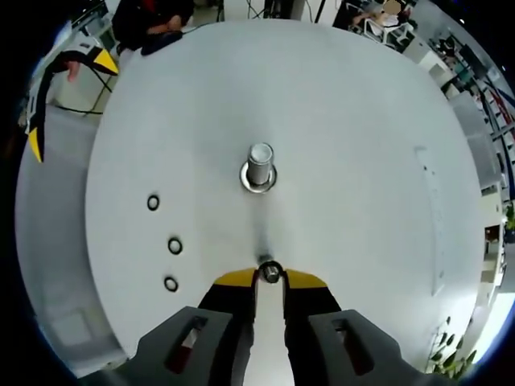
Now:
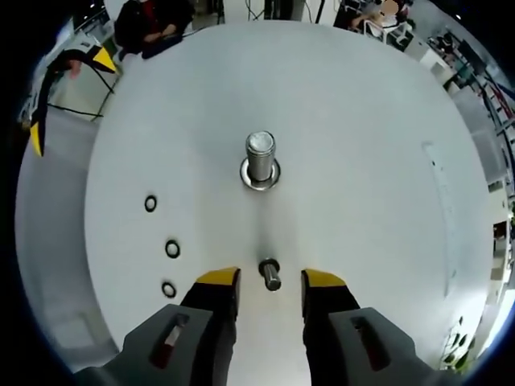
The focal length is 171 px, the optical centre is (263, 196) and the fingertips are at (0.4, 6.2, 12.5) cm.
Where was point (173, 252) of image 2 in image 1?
[175, 249]
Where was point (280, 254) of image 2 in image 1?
[276, 255]
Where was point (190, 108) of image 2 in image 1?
[190, 110]
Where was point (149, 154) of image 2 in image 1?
[151, 155]
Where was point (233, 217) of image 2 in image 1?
[232, 218]
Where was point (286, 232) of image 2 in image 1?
[281, 233]
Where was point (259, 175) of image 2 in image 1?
[258, 180]
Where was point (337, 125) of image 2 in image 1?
[334, 128]
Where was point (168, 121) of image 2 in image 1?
[169, 123]
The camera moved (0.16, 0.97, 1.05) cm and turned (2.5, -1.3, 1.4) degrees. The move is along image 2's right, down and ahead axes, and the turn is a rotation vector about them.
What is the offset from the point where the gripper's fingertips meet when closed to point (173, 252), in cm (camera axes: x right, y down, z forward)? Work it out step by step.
Match in image 1: (175, 249)
Lens distortion: too large to triangulate
Estimated depth: about 14.8 cm
Right of the camera: about -9.0 cm
Down from the camera: about 5.6 cm
From the fingertips = (right, down, depth) - fingertips = (-9.0, 5.6, 14.8) - (0.4, 6.2, 12.5) = (-9.4, -0.6, 2.3) cm
Between the fingers? no
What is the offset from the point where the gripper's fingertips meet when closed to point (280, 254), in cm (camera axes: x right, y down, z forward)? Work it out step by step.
Match in image 1: (276, 255)
Lens distortion: small
With the camera's turn undone = (276, 255) rotated by (-2.5, 1.3, -1.4) degrees = (282, 263)
Parallax in y = 263 - 254 = 9 px, too small to triangulate
Estimated depth: about 15.1 cm
Right of the camera: about 1.6 cm
Down from the camera: about 5.3 cm
From the fingertips = (right, down, depth) - fingertips = (1.6, 5.3, 15.1) - (0.4, 6.2, 12.5) = (1.2, -0.9, 2.6) cm
Between the fingers? no
